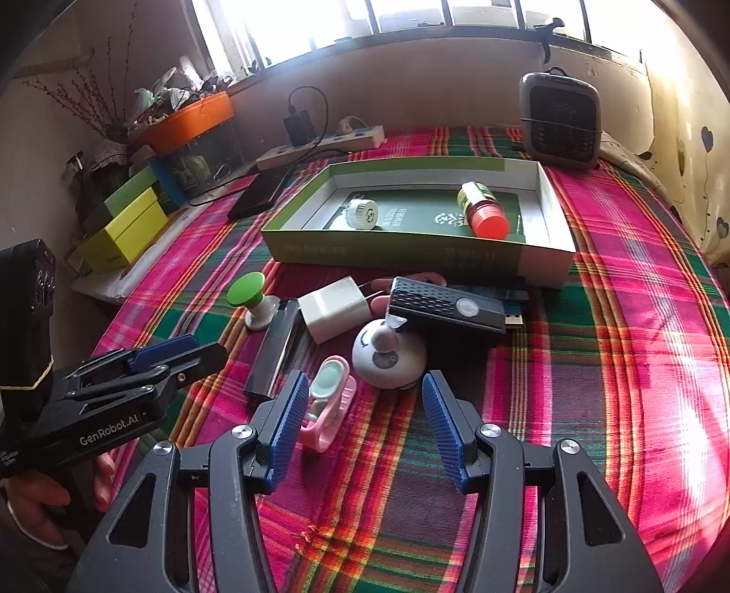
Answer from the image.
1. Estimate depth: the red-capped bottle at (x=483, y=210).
18.8cm
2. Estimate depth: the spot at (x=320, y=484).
12.1cm
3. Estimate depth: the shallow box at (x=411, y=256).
19.0cm
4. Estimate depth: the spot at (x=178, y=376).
12.7cm
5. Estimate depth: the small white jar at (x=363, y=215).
23.1cm
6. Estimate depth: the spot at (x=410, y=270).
20.0cm
